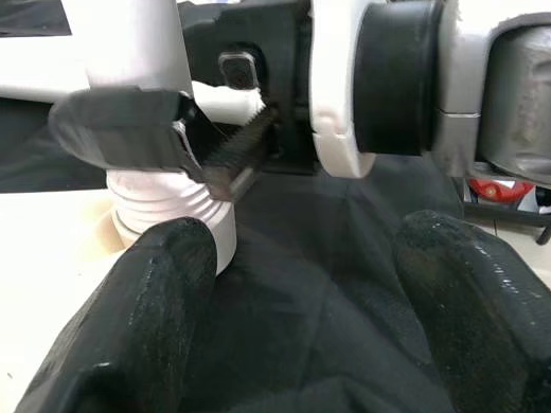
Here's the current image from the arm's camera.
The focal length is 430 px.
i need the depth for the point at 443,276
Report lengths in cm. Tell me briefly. Estimated at 7.9 centimetres.
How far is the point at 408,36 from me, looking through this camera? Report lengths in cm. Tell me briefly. Around 10.4 centimetres.
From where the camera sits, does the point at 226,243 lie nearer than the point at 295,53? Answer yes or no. no
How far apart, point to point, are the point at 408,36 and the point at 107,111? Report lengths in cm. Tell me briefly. 8.3 centimetres or so.
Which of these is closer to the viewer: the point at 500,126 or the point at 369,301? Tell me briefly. the point at 500,126
